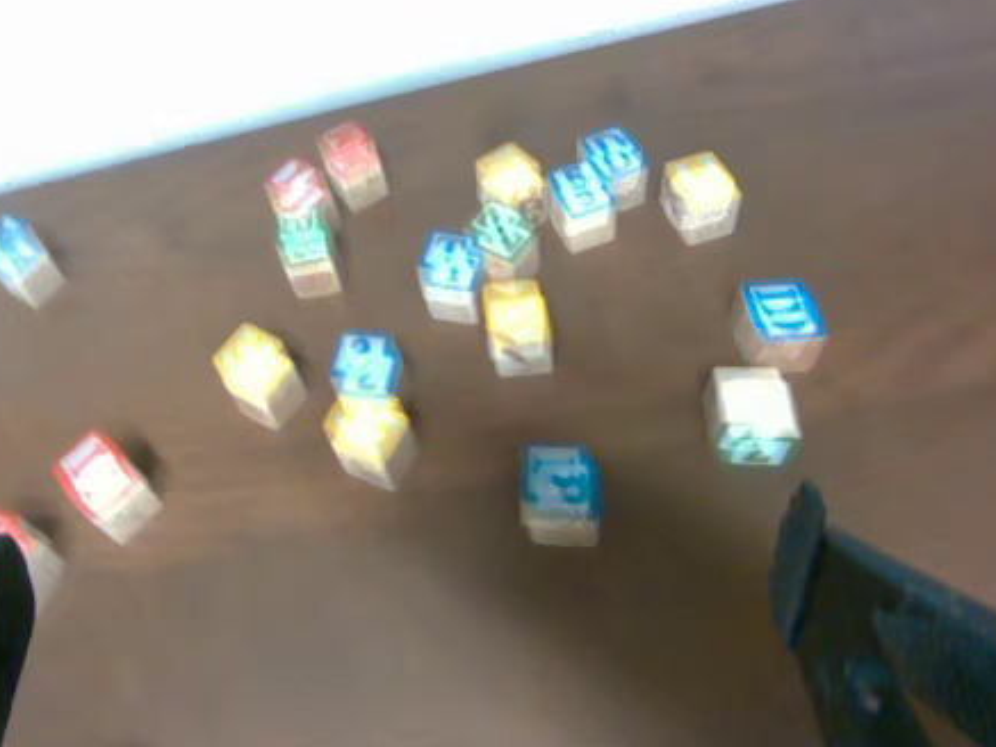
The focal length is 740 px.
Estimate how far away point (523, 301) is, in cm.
39.8
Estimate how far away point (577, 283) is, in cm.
43.7
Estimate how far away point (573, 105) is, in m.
0.54
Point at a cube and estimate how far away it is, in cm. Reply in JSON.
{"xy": [564, 474], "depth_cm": 33.4}
